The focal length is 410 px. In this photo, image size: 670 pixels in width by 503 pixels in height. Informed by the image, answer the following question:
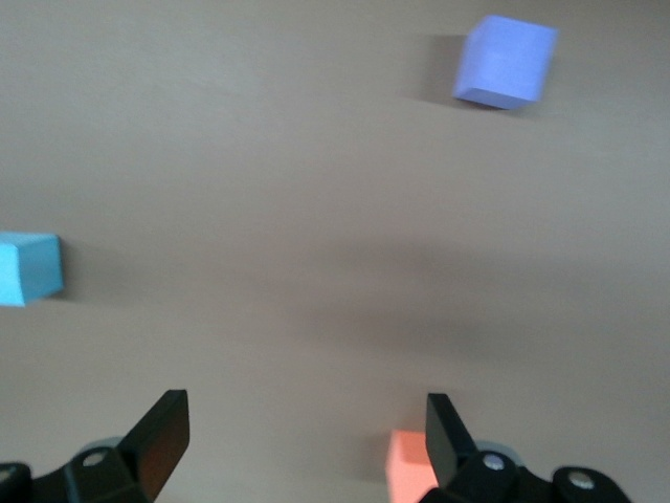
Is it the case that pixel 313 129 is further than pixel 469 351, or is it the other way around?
pixel 469 351

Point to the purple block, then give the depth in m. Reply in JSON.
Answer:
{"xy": [504, 63], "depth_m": 0.351}

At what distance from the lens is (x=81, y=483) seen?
0.097 metres

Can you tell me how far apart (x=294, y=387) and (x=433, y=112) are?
351 mm

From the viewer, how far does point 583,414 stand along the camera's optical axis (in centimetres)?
49.5

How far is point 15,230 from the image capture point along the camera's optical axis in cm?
45.1

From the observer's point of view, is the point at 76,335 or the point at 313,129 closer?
the point at 313,129

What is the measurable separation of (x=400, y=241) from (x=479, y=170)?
11.3 cm

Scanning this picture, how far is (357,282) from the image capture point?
1.509ft

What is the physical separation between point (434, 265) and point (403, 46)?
23.1 cm

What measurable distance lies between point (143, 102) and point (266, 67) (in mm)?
133

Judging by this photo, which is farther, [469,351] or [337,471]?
[337,471]

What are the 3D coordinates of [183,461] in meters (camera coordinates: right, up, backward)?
(-0.197, -0.267, -0.515)

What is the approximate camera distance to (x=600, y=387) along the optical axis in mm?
487

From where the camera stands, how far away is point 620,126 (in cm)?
42.0

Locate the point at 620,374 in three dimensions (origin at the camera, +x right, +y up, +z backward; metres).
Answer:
(0.340, -0.146, -0.483)

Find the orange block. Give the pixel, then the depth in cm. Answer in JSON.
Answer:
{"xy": [407, 467], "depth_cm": 44.4}

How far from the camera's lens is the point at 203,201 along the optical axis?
0.441m

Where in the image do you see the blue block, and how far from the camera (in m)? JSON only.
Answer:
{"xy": [28, 268], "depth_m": 0.415}

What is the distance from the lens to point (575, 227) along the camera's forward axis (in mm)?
444
